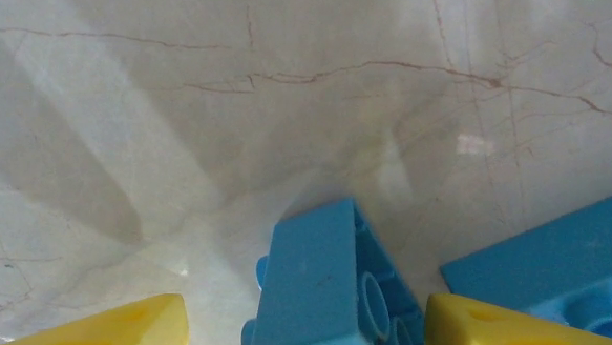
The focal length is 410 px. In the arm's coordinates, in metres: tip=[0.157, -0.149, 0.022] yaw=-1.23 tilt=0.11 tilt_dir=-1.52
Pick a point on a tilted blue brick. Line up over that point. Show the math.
Tilted blue brick: at (319, 290)
Spot straight below the gripper: (301, 283)
Gap right in the picture ≈ 0.001 m
Gap up in the picture ≈ 0.023 m
Picture right, in the arm's axes = (cos(yaw), sin(yaw)) = (cos(-1.23), sin(-1.23)) = (0.334, -0.942)
Picture up, in the arm's axes = (-sin(yaw), cos(yaw)) = (0.942, 0.334)
Move = gap right × picture right + gap up × picture up = 0.001 × (0.334, -0.942) + 0.023 × (0.942, 0.334) = (0.022, 0.007) m
Goal = tip + move = (0.157, -0.149) + (0.022, 0.007) = (0.179, -0.142) m
Length of the move = √(0.022² + 0.007²) = 0.023 m
Already lined up (within 0.02 m)? 0.023 ≥ 0.02, so no
